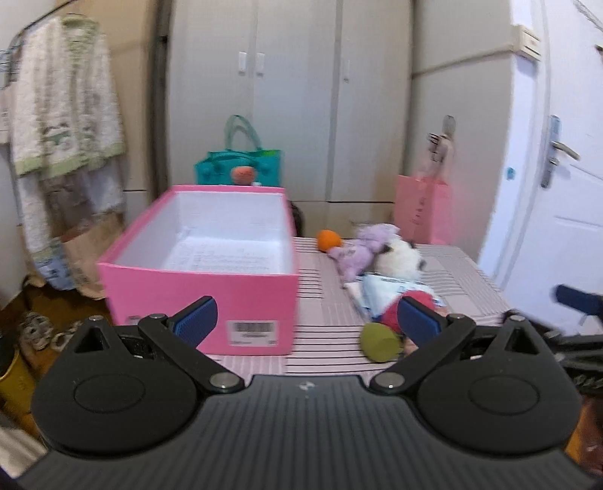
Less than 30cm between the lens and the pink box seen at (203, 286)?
Yes
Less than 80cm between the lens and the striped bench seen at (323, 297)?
Yes
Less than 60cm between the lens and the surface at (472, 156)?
No
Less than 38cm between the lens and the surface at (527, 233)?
No
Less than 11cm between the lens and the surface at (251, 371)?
No
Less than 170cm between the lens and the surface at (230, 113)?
Yes
